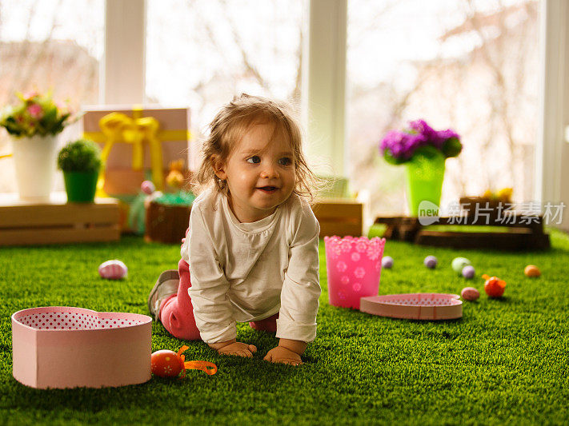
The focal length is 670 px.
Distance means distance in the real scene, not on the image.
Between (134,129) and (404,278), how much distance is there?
158 centimetres

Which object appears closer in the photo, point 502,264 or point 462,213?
point 502,264

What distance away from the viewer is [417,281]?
2.07 meters

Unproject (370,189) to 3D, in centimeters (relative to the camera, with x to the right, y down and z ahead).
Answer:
(50, -13, 389)

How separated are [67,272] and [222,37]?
2026 millimetres

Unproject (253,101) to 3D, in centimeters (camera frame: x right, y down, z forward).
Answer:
(-6, -21, 128)

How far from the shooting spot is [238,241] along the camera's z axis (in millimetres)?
1302

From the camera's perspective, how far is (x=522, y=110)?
149 inches

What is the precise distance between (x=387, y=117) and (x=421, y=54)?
40 cm

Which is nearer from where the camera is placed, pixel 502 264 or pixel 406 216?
pixel 502 264

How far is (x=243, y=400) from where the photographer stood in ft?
3.26

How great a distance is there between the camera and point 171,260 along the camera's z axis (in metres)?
2.36

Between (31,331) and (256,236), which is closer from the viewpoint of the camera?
(31,331)

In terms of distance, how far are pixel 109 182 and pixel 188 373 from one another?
2.15 metres

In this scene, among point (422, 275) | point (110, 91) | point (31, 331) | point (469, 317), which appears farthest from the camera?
point (110, 91)

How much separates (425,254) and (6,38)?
2357mm

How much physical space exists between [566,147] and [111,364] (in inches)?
127

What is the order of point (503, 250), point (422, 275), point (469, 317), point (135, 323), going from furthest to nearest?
point (503, 250) > point (422, 275) > point (469, 317) > point (135, 323)

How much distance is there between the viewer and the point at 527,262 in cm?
248

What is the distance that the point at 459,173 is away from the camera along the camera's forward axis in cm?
384

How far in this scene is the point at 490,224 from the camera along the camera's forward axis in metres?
3.01

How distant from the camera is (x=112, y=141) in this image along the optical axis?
313 centimetres

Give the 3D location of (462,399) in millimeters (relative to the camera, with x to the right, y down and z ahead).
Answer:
(271, 285, 1031)
